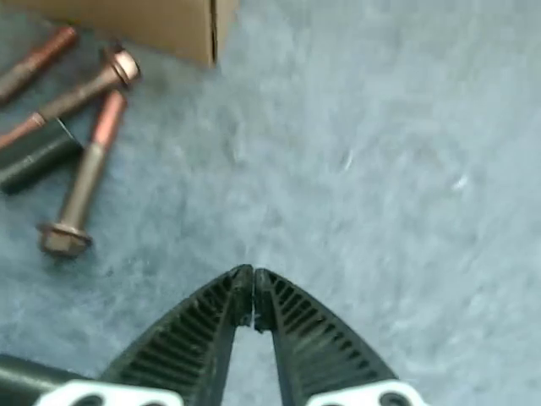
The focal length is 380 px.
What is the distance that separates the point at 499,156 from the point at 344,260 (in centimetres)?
10.4

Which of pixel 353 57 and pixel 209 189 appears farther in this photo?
pixel 353 57

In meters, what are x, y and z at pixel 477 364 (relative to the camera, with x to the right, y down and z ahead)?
(0.089, 0.073, 0.174)

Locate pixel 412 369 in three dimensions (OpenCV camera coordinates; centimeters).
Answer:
(5.8, 7.3, 16.9)

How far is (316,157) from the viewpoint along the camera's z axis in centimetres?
18.6

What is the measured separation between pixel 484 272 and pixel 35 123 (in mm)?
214

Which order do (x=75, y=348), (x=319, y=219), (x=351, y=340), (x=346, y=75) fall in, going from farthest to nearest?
(x=346, y=75) > (x=319, y=219) > (x=75, y=348) > (x=351, y=340)

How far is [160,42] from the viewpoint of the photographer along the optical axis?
0.580ft

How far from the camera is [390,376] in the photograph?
81 millimetres

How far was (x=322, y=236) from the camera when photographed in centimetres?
17.7

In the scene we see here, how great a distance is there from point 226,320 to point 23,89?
14.5 cm

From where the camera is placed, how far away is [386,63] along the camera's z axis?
0.206 metres

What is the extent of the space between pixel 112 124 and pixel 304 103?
0.298 feet

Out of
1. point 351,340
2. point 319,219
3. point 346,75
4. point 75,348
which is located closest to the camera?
point 351,340

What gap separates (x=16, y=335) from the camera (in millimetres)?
148

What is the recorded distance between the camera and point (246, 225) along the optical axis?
0.173m

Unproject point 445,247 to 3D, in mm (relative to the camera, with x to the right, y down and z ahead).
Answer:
(80, 21, 186)

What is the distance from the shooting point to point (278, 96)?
191 millimetres

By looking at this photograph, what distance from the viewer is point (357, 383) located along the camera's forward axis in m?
0.079

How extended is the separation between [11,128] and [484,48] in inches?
9.71

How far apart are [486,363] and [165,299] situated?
14.7 centimetres
